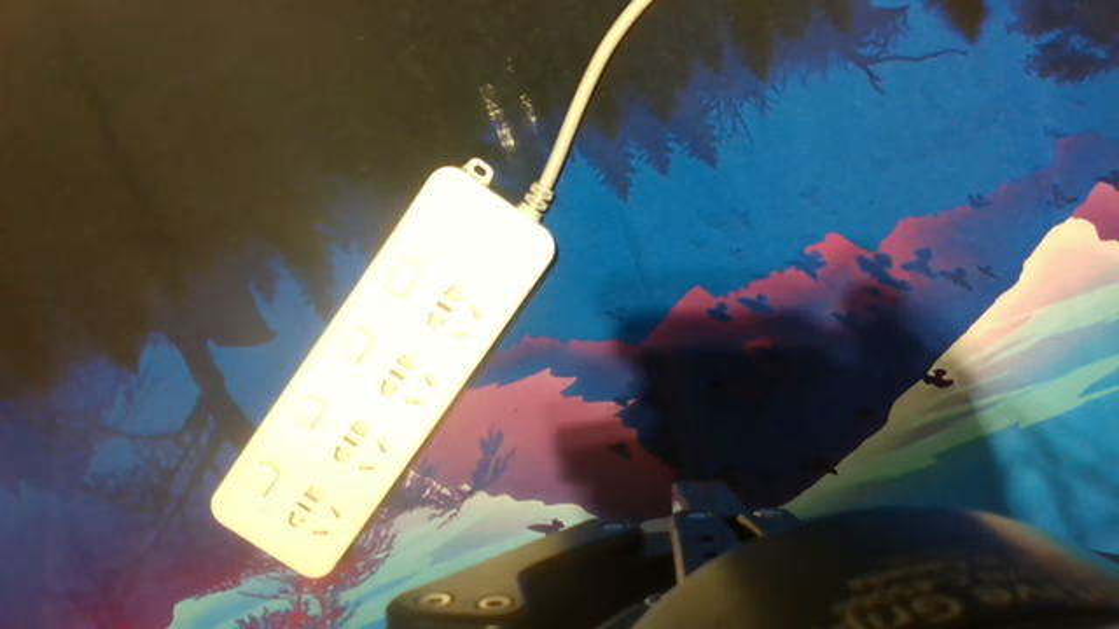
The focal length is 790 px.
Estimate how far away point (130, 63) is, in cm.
39.8
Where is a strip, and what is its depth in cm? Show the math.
Pixel: (383, 371)
Opposite edges: (392, 232), (513, 315)
Size in pixels = sqrt((513 - 392)^2 + (315 - 232)^2) = 147 px
True size: about 7.4 cm
Depth = focal length * true size / size in pixels = 790 * 7.4 / 147 = 39.8 cm
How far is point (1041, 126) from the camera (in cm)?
41.2
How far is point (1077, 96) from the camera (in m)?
0.410
